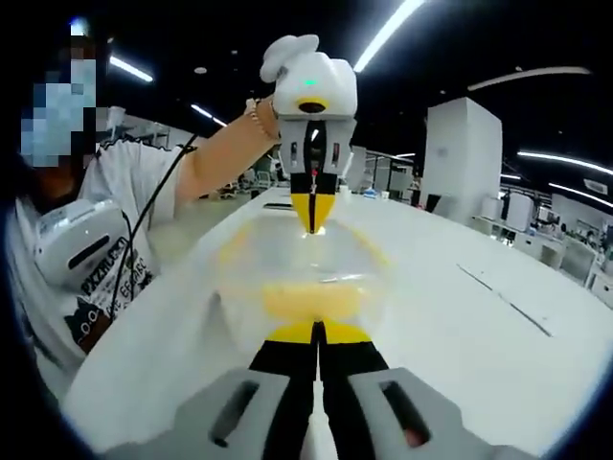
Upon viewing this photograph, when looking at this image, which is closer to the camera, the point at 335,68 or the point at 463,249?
the point at 335,68

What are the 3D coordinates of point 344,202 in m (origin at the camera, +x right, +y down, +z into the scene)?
(0.155, -0.184, 1.186)

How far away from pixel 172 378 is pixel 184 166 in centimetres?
32.2

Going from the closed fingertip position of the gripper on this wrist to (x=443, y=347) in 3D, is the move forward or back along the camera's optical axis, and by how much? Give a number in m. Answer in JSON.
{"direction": "forward", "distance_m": 0.030}

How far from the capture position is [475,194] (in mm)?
2328

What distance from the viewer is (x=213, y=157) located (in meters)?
0.28

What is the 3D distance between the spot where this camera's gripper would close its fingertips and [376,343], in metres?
0.08

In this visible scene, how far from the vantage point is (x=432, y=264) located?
0.38 meters

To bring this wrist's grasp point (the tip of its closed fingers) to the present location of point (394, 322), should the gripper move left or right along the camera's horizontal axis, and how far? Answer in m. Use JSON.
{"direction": "right", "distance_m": 0.075}

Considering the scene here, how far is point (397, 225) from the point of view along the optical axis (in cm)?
72.6

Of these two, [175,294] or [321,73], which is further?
[175,294]

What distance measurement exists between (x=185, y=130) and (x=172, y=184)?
597.0 centimetres

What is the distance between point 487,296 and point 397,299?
0.633 ft

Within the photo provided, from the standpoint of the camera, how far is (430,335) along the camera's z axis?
17.7cm

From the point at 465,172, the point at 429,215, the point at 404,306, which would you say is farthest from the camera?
the point at 465,172

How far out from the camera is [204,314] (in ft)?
0.58

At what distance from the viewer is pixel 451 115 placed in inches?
91.73

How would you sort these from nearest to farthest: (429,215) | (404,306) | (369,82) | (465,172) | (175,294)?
(175,294) < (404,306) < (429,215) < (465,172) < (369,82)

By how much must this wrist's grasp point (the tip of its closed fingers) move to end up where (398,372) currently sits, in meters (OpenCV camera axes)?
(0.018, -0.005, -0.071)

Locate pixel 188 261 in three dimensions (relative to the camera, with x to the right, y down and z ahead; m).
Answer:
(-0.215, 0.045, 0.283)

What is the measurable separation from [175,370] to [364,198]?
5.293 ft

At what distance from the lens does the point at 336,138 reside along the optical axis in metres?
0.20

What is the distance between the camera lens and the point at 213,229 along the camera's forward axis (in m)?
0.46

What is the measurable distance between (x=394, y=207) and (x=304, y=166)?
123.8 centimetres

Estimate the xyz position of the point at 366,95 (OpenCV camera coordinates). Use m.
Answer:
(0.935, -2.690, 3.191)

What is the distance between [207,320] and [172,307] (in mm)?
50

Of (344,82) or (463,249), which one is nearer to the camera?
(344,82)
